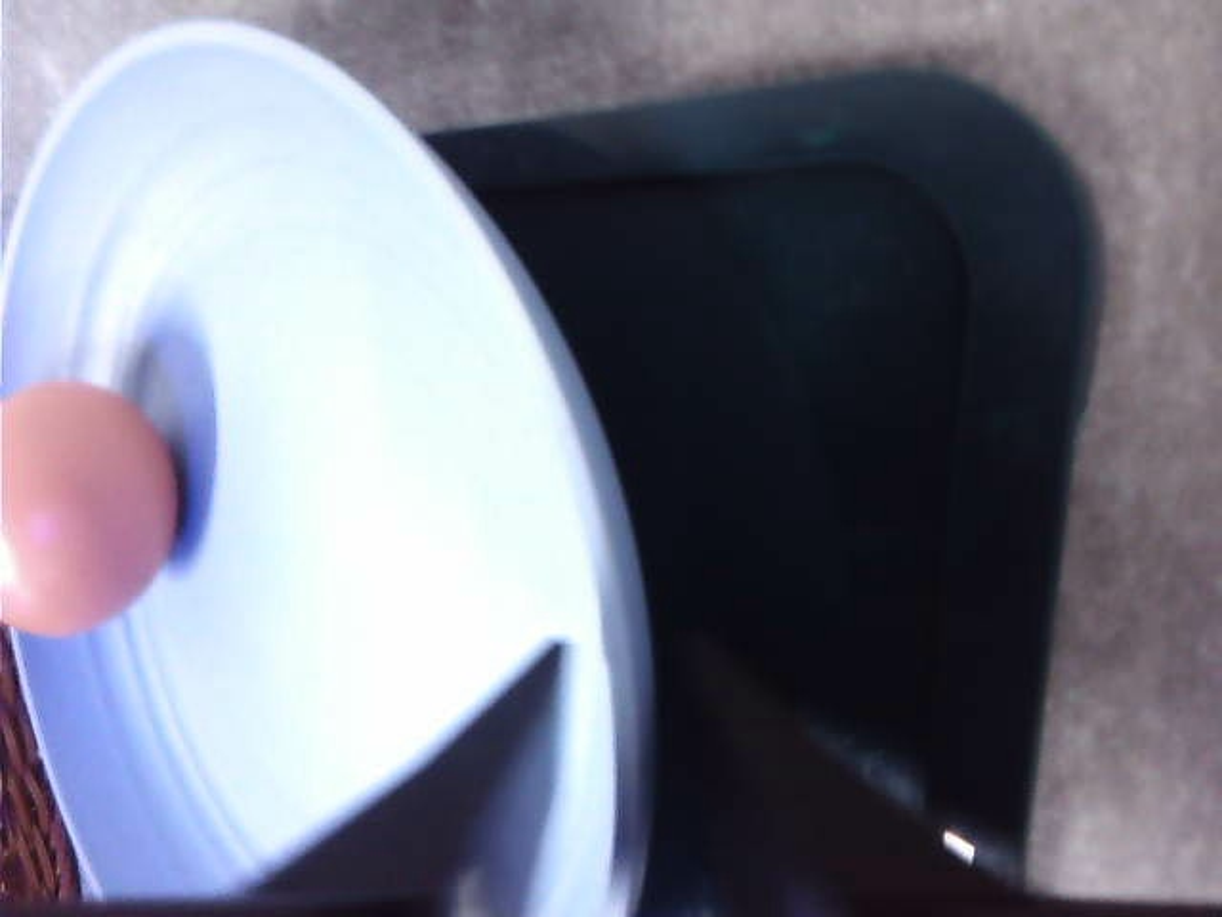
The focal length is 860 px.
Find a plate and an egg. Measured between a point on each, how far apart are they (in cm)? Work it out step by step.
Plate: pixel (384, 480), depth ~ 15.3 cm
Egg: pixel (77, 505), depth ~ 17.9 cm
Difference across the image ~ 7.1 cm
Depth difference = 17.9 - 15.3 = 2.6 cm
Total distance = sqrt(difference across the image**2 + depth difference**2) = sqrt(7.1**2 + 2.6**2) = 7.6 cm
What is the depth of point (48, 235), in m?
0.182
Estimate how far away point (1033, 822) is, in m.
0.107
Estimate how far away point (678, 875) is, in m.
0.135
